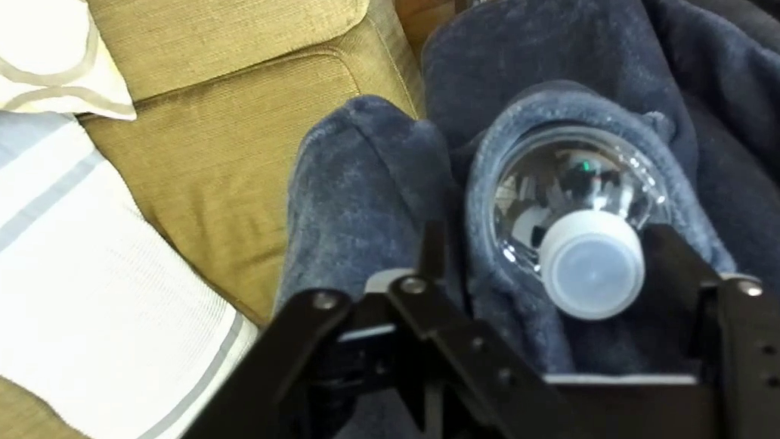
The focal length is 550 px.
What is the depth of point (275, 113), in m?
0.78
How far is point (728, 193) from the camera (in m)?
0.28
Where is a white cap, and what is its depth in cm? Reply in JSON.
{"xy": [592, 261], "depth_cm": 15.0}
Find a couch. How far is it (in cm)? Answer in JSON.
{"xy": [250, 29], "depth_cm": 70.6}
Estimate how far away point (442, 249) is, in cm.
14.6
